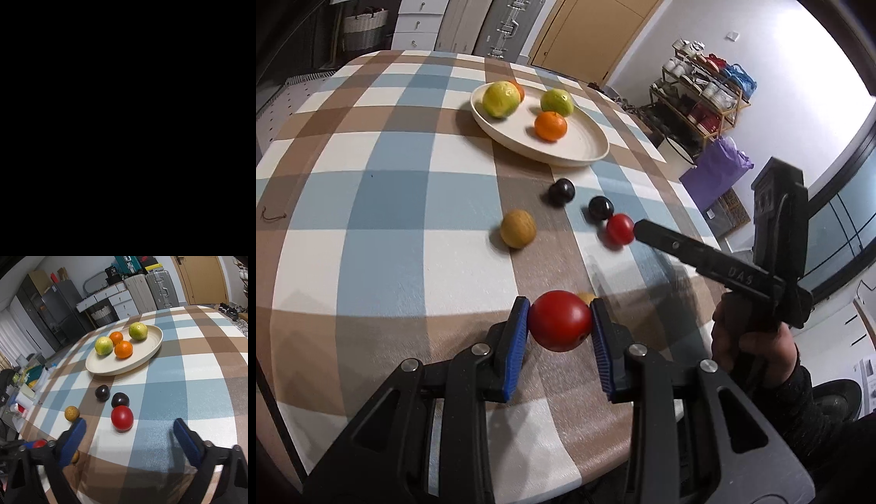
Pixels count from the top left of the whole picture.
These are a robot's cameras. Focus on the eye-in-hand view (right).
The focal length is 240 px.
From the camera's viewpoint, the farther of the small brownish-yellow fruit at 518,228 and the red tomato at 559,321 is the small brownish-yellow fruit.
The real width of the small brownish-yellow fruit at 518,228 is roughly 2.7 centimetres.
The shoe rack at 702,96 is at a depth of 112.6 centimetres.
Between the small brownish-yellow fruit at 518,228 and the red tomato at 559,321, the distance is 8.7 centimetres.
